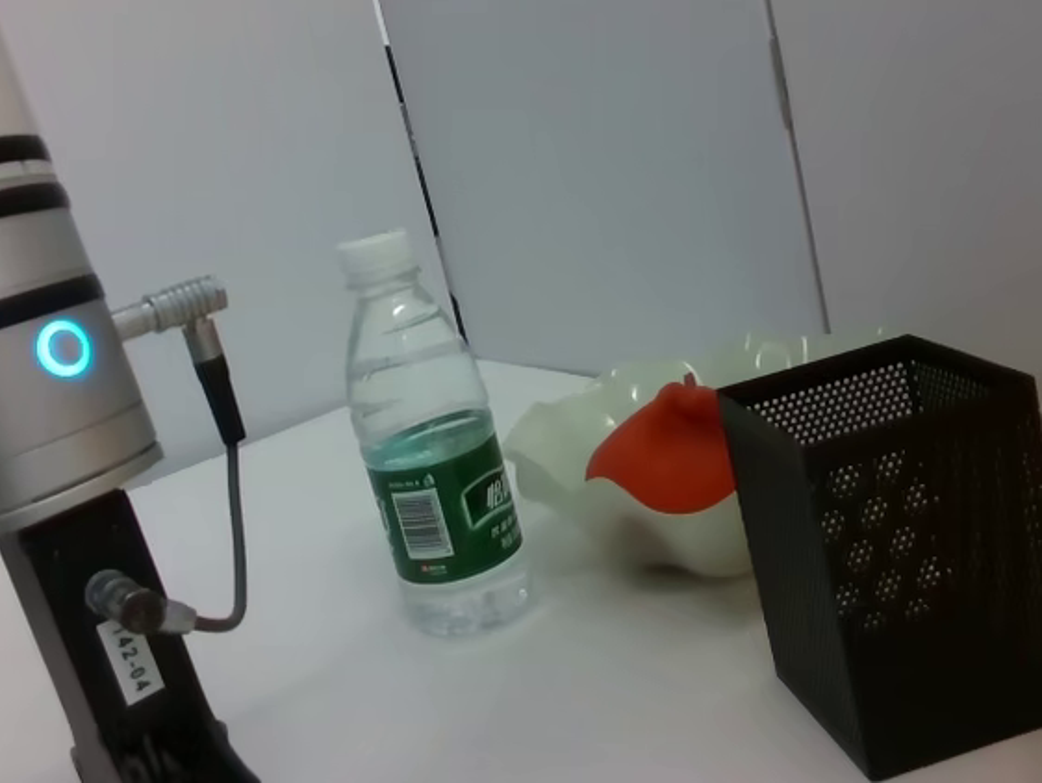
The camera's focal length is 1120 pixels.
The orange @ column 662, row 448 and the pale fruit plate @ column 551, row 448 differ in depth, and the closer of them is the orange.
At full length, the bottle @ column 440, row 448 measures close to 7.0 inches.
In camera coordinates, the bottle @ column 440, row 448 has a depth of 18.6 inches.
Edge to edge, the bottle @ column 440, row 448 spans 2.3 inches.
